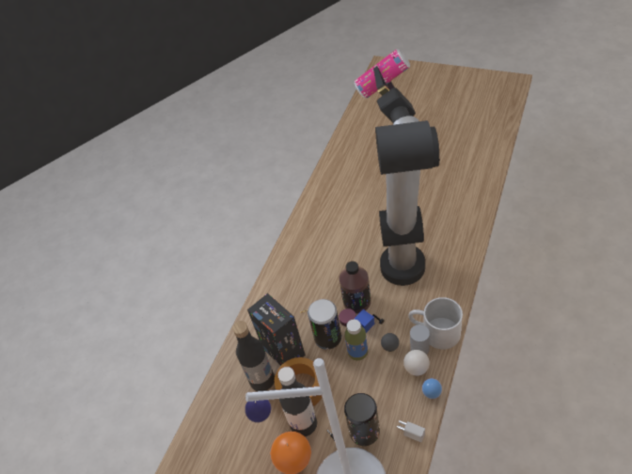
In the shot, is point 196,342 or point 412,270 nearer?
point 412,270

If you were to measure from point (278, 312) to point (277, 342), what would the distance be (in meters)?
0.07

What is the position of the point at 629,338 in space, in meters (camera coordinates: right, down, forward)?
(1.137, 0.367, 2.228)

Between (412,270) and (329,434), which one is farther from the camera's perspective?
(412,270)

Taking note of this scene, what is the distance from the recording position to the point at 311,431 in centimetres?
134.1

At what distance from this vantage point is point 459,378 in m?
2.22

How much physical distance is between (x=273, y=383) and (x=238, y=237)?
141.2cm

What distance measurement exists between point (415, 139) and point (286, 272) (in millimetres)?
651

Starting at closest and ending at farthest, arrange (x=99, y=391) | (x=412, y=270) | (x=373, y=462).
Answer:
1. (x=373, y=462)
2. (x=412, y=270)
3. (x=99, y=391)

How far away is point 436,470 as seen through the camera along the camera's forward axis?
2.03m

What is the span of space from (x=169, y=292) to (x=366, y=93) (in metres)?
1.46

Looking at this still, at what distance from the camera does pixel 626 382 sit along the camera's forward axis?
2.12 m

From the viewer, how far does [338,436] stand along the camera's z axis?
1058 mm

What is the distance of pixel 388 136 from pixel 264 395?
0.50m

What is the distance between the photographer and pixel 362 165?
1.85 metres

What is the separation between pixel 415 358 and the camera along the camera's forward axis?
1367mm

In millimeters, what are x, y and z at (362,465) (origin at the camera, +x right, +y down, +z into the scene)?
(95, 466, 1278)

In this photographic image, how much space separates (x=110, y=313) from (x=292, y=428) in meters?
1.51

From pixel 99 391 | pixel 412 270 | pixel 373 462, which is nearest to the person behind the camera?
pixel 373 462

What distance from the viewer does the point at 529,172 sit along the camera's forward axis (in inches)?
110.46

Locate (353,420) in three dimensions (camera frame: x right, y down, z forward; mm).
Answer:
(73, 361, 1229)

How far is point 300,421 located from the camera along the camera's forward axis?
1.29 metres
